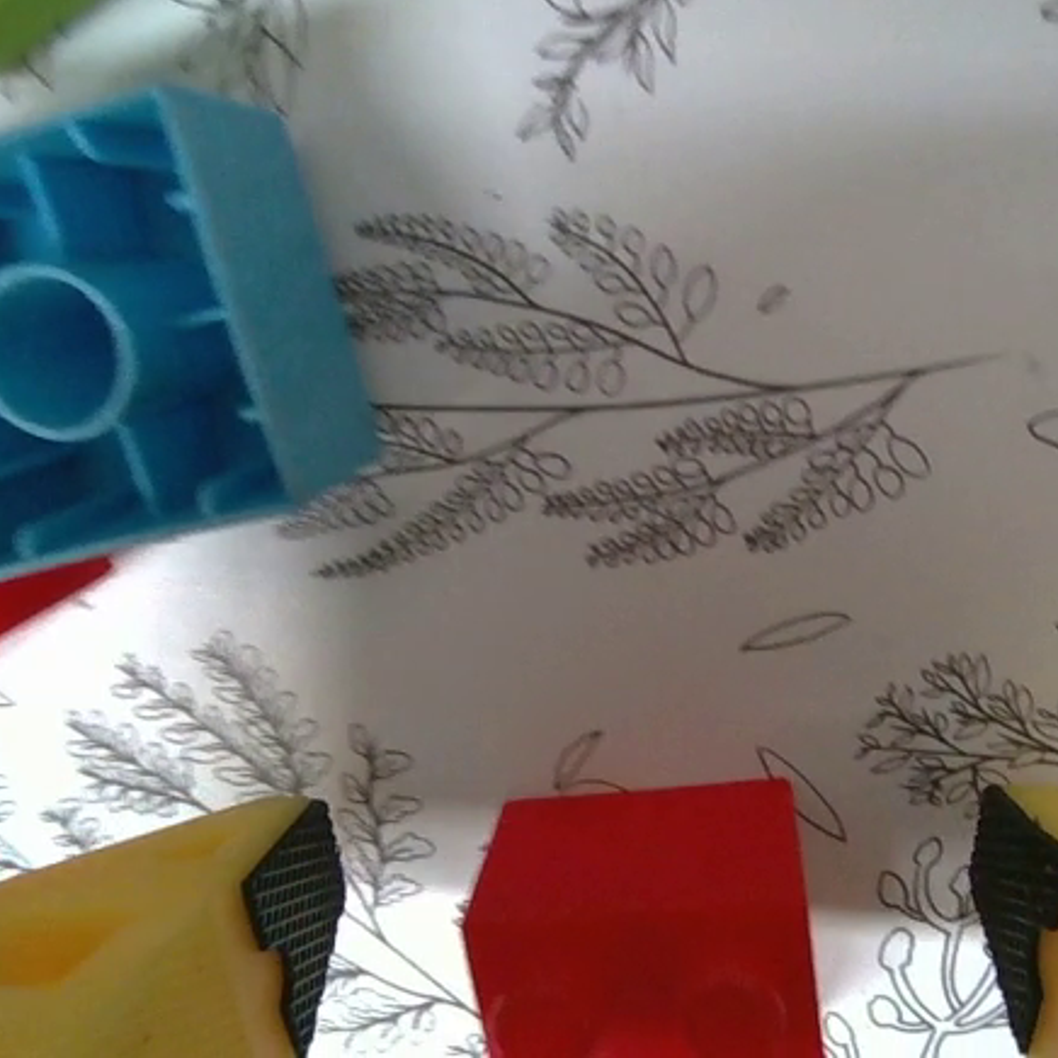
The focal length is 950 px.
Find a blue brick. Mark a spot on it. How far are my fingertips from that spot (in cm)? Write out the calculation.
Where the fingertips would meet: pixel (657, 835), depth ≈ 9.3 cm
Blue brick: pixel (139, 425), depth ≈ 7.4 cm
Ahead = object depth - fingertip depth = 7.4 - 9.3 = -1.9 cm
Right of the fingertips ≈ -4.1 cm
Down from the fingertips ≈ -3.9 cm
Total distance = √(ahead² + right² + down²) = √((-1.9)² + (-4.1)² + (-3.9)²) = 6.0 cm
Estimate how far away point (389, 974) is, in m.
0.109
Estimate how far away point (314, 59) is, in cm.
8.6
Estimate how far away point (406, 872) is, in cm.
10.6
